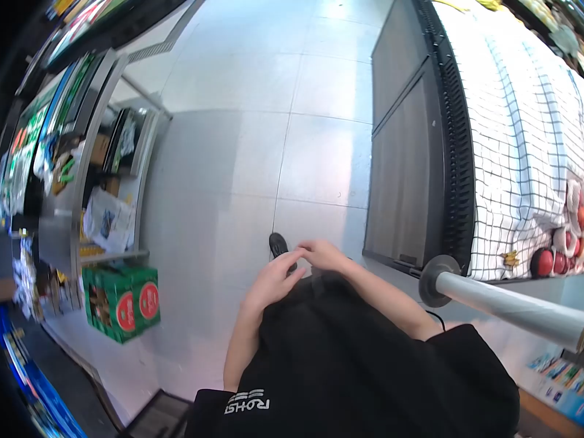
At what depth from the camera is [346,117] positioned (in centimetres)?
137.3

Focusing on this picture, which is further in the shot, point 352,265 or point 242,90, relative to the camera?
point 242,90

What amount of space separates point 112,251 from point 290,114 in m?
1.536

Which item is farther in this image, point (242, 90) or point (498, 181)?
point (242, 90)

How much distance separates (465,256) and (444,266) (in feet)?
0.302

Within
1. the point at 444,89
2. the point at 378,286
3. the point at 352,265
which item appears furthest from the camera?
the point at 444,89

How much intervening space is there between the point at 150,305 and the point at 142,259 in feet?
1.039

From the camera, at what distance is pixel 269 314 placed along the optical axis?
38.9 cm

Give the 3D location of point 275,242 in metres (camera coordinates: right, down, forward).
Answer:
(-0.093, 0.134, 1.285)

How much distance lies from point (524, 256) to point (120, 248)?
2037mm

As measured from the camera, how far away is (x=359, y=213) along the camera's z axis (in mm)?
1344

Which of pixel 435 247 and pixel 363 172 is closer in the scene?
pixel 435 247

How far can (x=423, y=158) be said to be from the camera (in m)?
0.651

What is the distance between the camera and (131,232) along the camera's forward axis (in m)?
1.215

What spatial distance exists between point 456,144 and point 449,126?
6.6cm

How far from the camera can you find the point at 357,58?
1.321 meters

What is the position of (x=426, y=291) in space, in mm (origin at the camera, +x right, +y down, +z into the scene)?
(278, 152, 392)

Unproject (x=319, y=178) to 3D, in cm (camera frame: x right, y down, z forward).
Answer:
(16.6, -25.4, 137.6)

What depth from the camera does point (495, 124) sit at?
1.364 ft

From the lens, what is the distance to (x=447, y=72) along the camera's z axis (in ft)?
1.574

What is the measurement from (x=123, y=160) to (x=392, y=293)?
1.604 m

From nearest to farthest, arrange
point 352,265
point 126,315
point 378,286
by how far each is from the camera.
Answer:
point 378,286
point 352,265
point 126,315

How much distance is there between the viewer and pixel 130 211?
1213 mm
